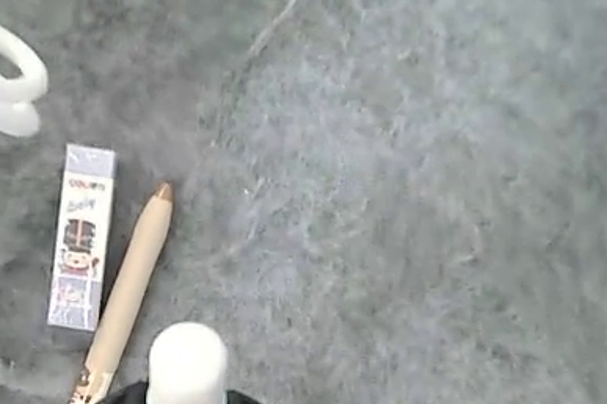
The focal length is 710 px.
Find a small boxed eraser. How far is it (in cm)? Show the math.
Location: (88, 174)
Endpoints: (71, 328), (92, 147)
Apparent size = sqrt((92 - 71)^2 + (328 - 147)^2) = 182 px
Physical size ≈ 6.1 cm
Distance = focal length * physical size / apparent size = 710 * 6.1 / 182 = 23.8 cm
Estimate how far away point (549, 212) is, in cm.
25.2
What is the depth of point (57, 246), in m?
0.24
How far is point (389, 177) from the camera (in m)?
0.25
